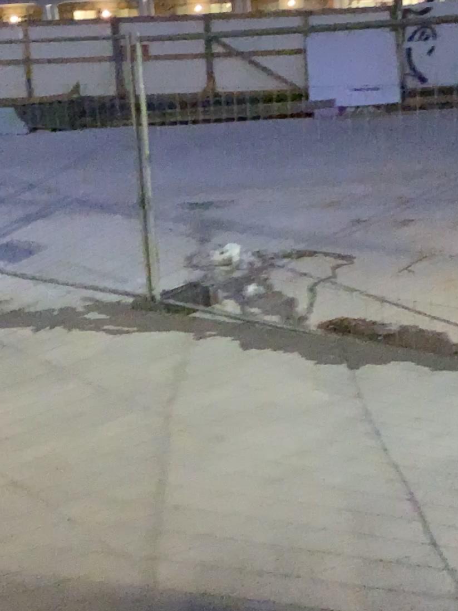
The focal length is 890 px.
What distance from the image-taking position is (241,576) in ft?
8.85

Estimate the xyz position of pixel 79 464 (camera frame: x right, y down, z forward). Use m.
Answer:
(-0.62, 0.66, 3.68)

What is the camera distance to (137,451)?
376cm

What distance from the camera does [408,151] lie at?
4.76 metres

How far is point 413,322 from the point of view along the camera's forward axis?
4849mm

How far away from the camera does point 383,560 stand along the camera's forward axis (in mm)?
2729

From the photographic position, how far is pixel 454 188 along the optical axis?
4.59 m

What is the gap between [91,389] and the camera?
15.1ft

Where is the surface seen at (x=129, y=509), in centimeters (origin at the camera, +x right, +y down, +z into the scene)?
(-36, 75, 322)

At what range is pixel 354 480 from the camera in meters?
3.31

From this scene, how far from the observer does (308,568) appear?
271cm
